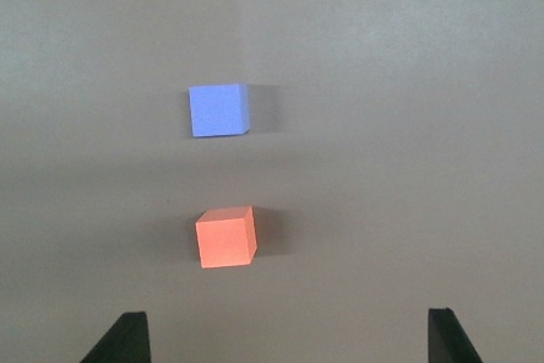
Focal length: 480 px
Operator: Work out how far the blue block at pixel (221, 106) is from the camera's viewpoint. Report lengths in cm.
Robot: 56.9 centimetres.
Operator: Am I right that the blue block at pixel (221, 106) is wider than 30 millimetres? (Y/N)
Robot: Y.
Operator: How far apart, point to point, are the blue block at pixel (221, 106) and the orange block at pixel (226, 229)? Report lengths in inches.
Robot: 6.1 inches.
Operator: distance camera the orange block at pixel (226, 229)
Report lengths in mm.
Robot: 596 millimetres.
